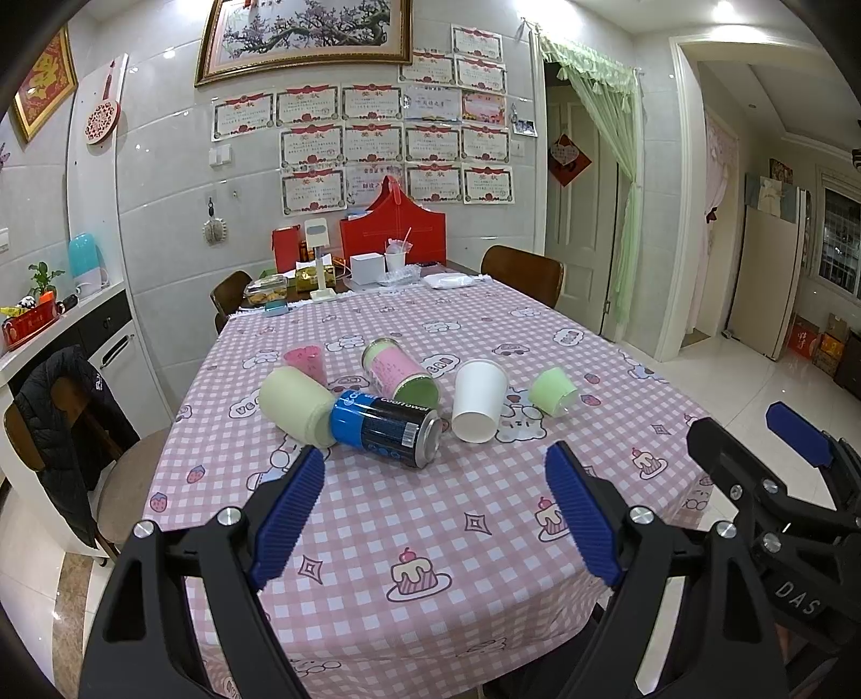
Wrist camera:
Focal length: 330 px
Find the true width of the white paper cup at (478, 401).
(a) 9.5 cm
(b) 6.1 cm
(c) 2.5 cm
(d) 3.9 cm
b
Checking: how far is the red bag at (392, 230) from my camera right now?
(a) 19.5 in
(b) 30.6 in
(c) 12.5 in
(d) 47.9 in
d
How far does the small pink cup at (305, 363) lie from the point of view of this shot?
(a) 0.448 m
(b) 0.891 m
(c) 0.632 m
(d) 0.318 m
a
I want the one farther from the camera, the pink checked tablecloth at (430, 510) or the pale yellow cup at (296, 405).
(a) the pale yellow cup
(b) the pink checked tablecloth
a
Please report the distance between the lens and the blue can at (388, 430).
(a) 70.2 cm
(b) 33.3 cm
b
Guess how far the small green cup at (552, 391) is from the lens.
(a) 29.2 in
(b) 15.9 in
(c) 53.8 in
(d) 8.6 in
b
